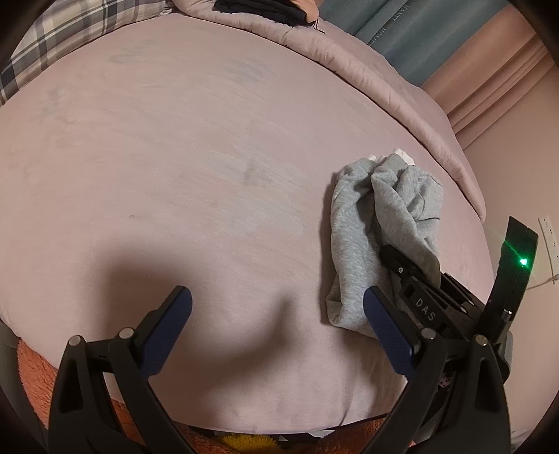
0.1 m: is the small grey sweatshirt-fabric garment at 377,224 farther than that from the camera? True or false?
True

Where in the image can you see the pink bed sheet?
175,157

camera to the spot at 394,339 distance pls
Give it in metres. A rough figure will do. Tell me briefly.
The distance between the lens and the spot at 394,339 is 0.07 m.

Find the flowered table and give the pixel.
I can't see the flowered table here.

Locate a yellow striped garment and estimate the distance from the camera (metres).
I don't see any yellow striped garment in this image.

